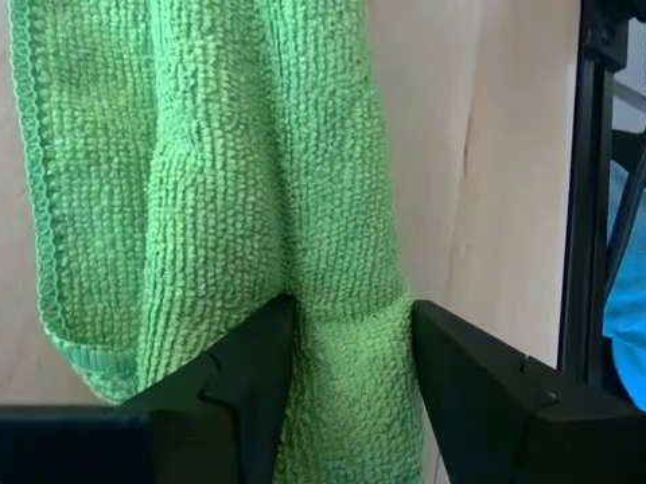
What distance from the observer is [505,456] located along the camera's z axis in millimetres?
65

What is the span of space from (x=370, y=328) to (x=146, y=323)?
0.166 ft

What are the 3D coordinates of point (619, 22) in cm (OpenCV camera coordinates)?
(12.5, -9.3, 18.4)

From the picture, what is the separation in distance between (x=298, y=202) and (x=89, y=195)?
0.047 m

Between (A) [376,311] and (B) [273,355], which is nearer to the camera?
(B) [273,355]

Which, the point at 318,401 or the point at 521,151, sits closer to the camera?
the point at 318,401

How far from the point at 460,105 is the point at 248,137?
3.33 inches

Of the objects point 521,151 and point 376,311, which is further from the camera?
point 521,151

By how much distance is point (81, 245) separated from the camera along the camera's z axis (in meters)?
0.095

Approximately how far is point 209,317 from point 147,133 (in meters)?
0.047

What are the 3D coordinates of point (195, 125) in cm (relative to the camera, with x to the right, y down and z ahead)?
(-2.8, -2.6, 9.7)

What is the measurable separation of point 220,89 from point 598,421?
9.2 cm

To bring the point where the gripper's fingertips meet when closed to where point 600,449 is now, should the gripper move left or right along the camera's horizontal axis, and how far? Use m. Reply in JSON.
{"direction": "right", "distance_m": 0.021}

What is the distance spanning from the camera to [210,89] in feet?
0.322

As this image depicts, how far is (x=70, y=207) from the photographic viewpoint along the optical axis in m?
0.095

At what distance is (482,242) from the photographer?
0.484ft

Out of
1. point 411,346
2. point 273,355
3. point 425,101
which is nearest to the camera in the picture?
point 273,355

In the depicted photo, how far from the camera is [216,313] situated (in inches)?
3.73

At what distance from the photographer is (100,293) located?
3.77 inches

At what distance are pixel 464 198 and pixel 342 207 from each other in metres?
0.059

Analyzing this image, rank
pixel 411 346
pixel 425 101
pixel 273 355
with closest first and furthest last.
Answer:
pixel 273 355, pixel 411 346, pixel 425 101

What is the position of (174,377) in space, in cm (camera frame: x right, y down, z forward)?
(-2.2, 2.0, 6.4)

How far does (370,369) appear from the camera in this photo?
0.100 metres

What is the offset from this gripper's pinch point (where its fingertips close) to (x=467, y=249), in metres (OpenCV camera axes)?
(0.039, -0.018, 0.035)

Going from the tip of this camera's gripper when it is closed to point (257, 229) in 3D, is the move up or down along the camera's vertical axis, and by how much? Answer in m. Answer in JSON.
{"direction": "up", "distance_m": 0.023}

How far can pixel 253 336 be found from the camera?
81 mm

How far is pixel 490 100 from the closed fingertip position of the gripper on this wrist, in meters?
0.098
